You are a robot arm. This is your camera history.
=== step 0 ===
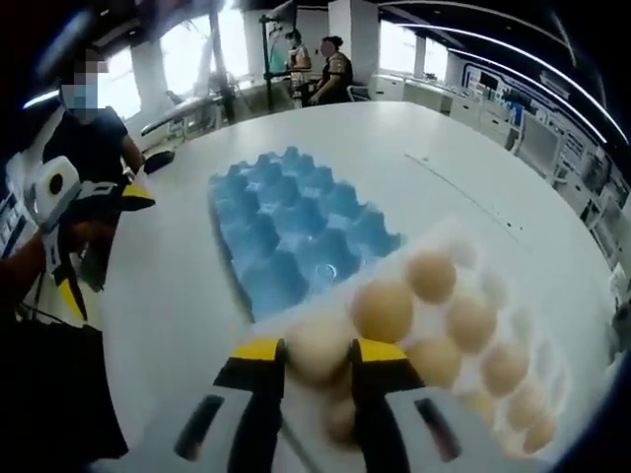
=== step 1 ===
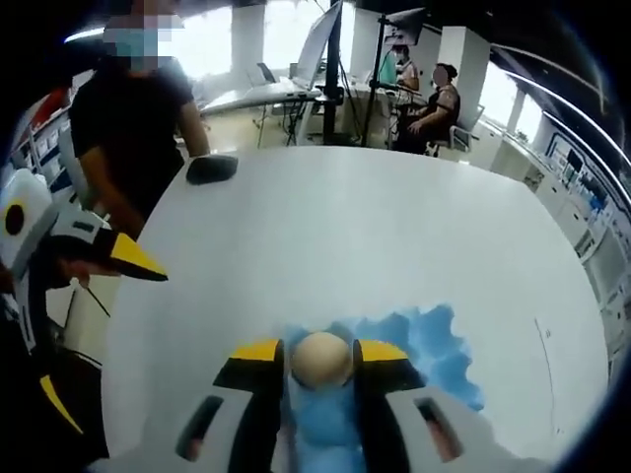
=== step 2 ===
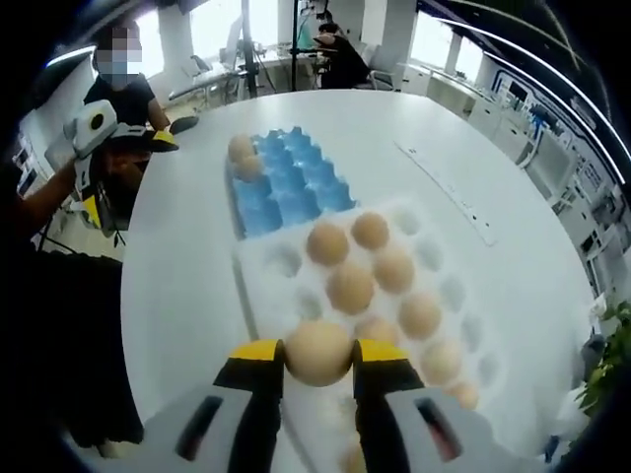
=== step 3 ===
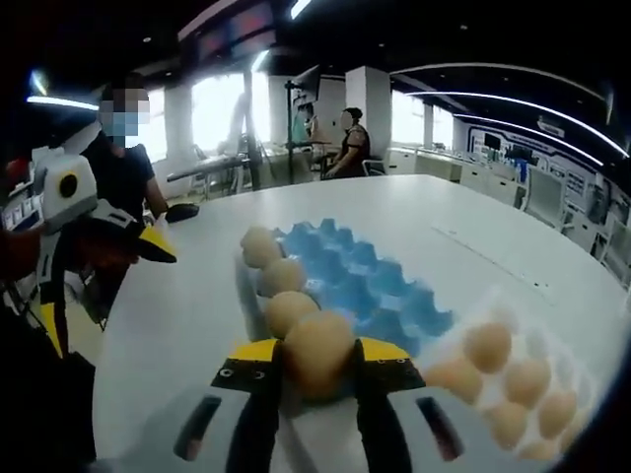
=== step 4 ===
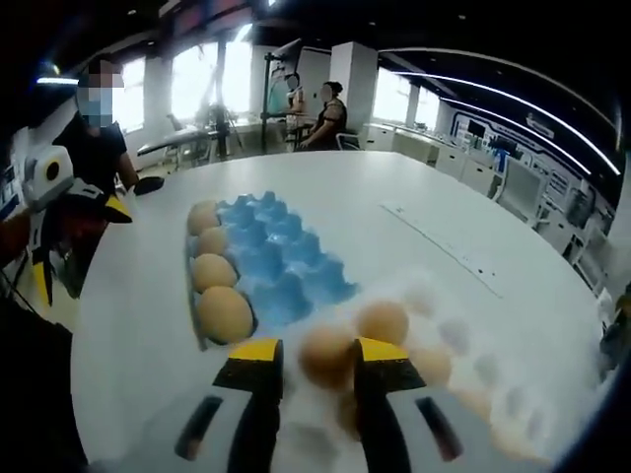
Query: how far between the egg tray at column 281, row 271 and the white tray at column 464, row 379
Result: 19.7 cm
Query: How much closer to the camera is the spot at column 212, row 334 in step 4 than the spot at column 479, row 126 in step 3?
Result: 440.9 cm
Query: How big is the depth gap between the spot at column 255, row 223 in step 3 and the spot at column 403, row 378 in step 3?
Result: 33.6 cm
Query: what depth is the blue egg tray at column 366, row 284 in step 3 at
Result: 18.7 cm
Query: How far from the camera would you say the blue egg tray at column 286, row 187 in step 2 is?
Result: 27.2 cm
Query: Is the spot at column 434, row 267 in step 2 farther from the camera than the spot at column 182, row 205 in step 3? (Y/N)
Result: N
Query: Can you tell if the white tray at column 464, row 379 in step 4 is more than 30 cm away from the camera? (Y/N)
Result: N
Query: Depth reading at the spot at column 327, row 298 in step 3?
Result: 17.0 cm
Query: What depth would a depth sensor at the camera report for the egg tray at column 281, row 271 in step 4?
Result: 20.0 cm
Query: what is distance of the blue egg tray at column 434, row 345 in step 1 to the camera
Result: 13.9 cm
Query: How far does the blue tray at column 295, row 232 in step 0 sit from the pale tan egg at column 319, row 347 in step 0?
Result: 11.0 cm
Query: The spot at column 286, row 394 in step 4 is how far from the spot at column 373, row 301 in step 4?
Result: 10.6 cm
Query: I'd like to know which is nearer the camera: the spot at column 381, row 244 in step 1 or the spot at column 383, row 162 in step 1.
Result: The spot at column 381, row 244 in step 1
